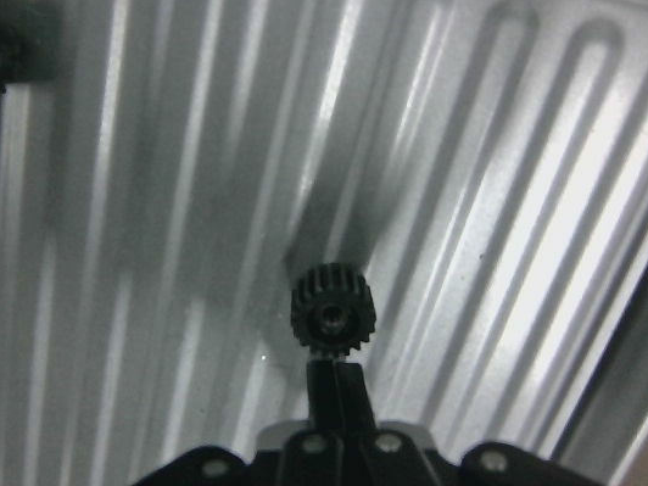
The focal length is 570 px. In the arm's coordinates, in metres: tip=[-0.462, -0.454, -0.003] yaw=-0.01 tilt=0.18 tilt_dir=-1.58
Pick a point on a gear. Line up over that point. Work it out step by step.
Gear: at (330, 314)
Where the gripper would land: (333, 390)
Error right in the picture ≈ -0.001 m
Error up in the picture ≈ 0.028 m
Picture right, in the arm's axes = (cos(yaw), sin(yaw)) = (cos(-0.01), sin(-0.01)) = (1.000, -0.010)
Picture up, in the arm's axes = (-sin(yaw), cos(yaw)) = (0.010, 1.000)
Move = error right × picture right + error up × picture up = -0.001 × (1.000, -0.010) + 0.028 × (0.010, 1.000) = (-0.001, 0.028) m
New position = tip + move = (-0.462, -0.454) + (-0.001, 0.028) = (-0.463, -0.426) m
Length of the move = √((-0.001)² + 0.028²) = 0.028 m
Lined up before moving (within 0.02 m)? 0.028 ≥ 0.02, so no
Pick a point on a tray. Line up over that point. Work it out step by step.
Tray: at (486, 144)
Where the gripper would land: (333, 390)
Error right in the picture ≈ 0.036 m
Error up in the picture ≈ 0.072 m
Picture right, in the arm's axes = (cos(yaw), sin(yaw)) = (cos(-0.01), sin(-0.01)) = (1.000, -0.010)
Picture up, in the arm's axes = (-sin(yaw), cos(yaw)) = (0.010, 1.000)
Move = error right × picture right + error up × picture up = 0.036 × (1.000, -0.010) + 0.072 × (0.010, 1.000) = (0.037, 0.072) m
New position = tip + move = (-0.462, -0.454) + (0.037, 0.072) = (-0.425, -0.382) m
Length of the move = √(0.037² + 0.072²) = 0.081 m
Lined up before moving (within 0.02 m)? 0.081 ≥ 0.02, so no
